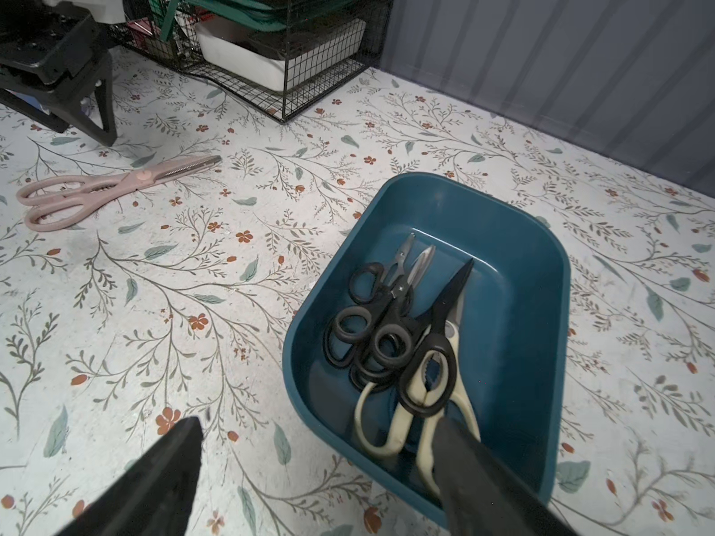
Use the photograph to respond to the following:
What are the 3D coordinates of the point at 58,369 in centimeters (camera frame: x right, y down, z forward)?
(-23.7, 7.5, 21.1)

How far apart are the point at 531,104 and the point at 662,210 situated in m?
0.23

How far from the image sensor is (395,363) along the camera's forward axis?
22.3cm

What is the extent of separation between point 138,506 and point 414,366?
0.20 m

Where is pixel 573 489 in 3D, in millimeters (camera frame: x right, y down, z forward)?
(154, 149, 241)

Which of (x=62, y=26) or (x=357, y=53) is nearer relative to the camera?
(x=62, y=26)

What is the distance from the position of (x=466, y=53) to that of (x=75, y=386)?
0.65m

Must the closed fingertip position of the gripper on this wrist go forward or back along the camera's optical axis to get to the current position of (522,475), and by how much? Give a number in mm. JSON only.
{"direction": "forward", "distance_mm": 96}

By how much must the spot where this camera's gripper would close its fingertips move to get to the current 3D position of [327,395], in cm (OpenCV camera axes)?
(-1.4, 4.5, 14.3)

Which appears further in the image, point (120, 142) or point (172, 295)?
point (120, 142)

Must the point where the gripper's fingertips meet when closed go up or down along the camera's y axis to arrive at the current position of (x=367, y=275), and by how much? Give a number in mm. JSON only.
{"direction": "up", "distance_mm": 42}

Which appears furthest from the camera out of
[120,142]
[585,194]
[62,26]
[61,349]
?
[585,194]

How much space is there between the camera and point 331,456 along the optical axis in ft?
0.72

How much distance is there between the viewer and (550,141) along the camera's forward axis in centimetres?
51.2

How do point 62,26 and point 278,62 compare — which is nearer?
point 62,26

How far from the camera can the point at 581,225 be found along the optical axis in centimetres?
41.0

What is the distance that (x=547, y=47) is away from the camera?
46.8 cm

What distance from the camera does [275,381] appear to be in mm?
240

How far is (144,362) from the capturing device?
0.23 meters

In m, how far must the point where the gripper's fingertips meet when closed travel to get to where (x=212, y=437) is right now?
0.16

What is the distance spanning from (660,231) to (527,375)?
0.34m

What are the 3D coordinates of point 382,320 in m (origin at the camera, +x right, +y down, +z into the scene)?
(0.019, 0.040, 0.254)

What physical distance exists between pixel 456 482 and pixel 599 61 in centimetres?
57.6

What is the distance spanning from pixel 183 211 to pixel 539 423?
35.9 centimetres

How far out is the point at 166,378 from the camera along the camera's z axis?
225mm

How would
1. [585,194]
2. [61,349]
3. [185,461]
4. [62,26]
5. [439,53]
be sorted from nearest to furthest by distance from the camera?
[185,461], [62,26], [61,349], [585,194], [439,53]

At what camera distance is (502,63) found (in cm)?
50.4
